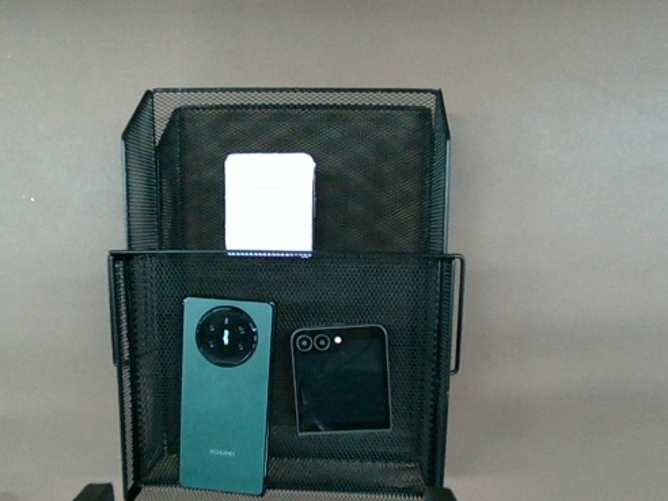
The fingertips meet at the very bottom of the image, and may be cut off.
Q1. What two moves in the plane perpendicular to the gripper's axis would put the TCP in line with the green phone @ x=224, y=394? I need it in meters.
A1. Left: 0.052 m, then down: 0.034 m

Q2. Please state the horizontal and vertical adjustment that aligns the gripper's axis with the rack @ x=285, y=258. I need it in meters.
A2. Left: 0.004 m, then up: 0.070 m

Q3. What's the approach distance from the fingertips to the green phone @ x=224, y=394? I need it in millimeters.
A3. 239 mm

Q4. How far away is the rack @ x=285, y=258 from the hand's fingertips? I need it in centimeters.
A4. 25.7 cm

